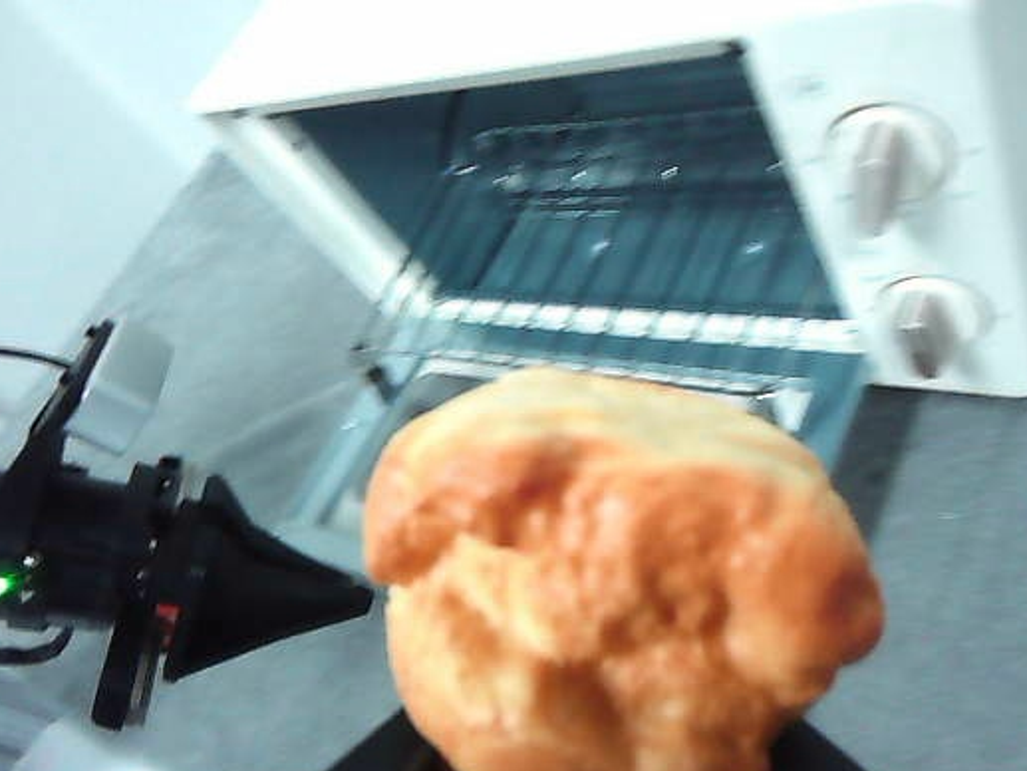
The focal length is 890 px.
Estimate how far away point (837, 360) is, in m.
0.382
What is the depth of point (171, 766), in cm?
48.9
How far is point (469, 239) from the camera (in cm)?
54.2
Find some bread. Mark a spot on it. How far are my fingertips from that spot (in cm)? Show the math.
Where the fingertips would meet: at (595, 689), depth ≈ 12.3 cm
Bread: at (622, 618), depth ≈ 7.8 cm
Forward = object depth − fingertip depth = 7.8 − 12.3 = -4.5 cm
Right of the fingertips ≈ 0.2 cm
Down from the fingertips ≈ -1.7 cm
Straight-line distance = √(forward² + right² + down²) = √((-4.5)² + 0.2² + (-1.7)²) = 4.8 cm
